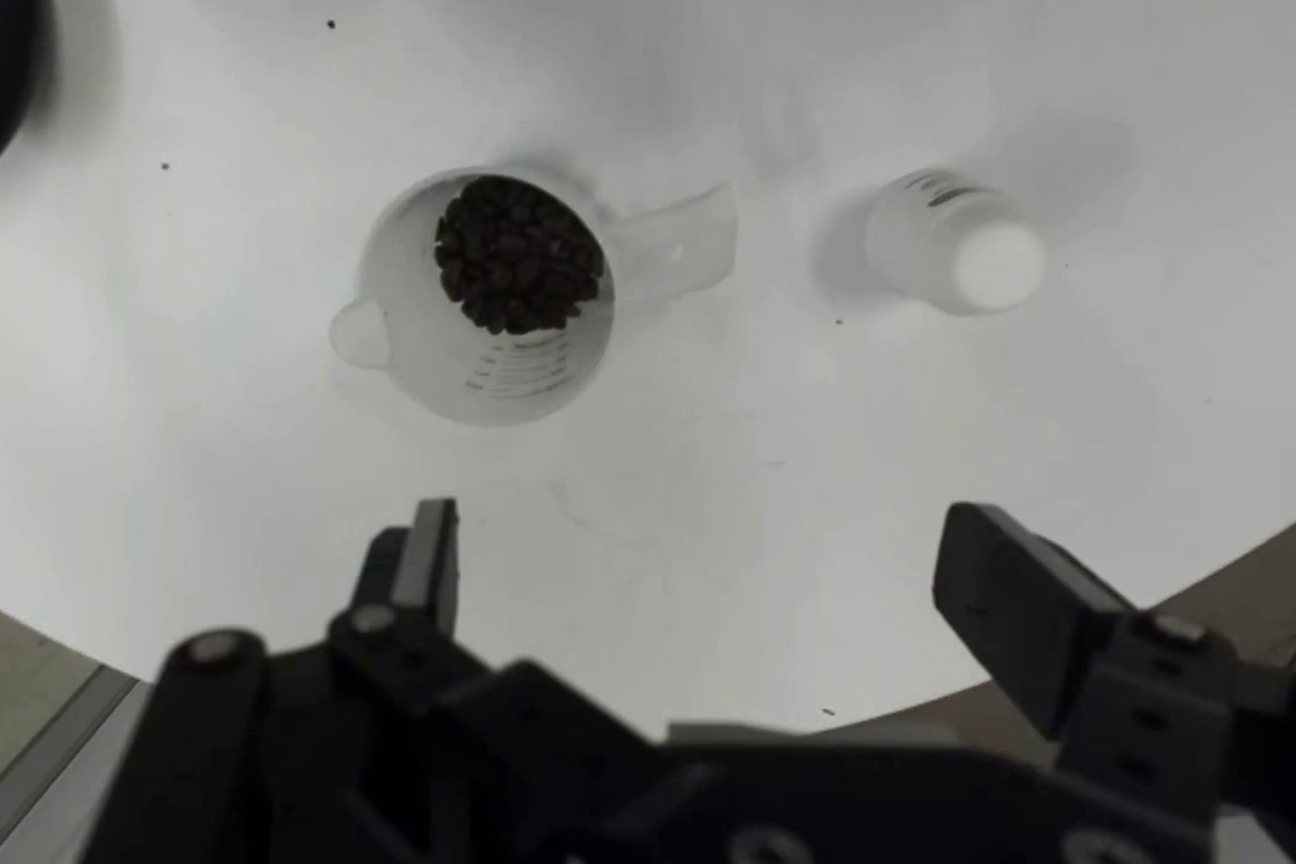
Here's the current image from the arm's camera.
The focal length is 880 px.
From the viewpoint of the camera, is the white-capped bottle to the right or left of the translucent measuring cup? right
Is the white-capped bottle narrow enough for fingers limited to a 2 cm opening? Return a boolean. false
